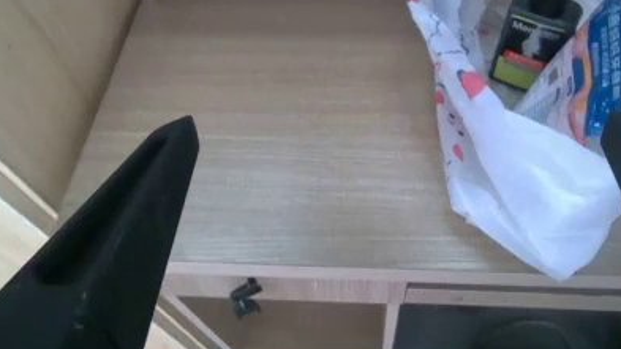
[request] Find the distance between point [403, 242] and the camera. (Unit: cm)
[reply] 43.4
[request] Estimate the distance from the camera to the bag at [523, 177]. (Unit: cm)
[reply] 36.8
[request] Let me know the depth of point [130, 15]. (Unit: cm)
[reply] 60.4
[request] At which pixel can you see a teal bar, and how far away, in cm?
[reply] can't see any teal bar
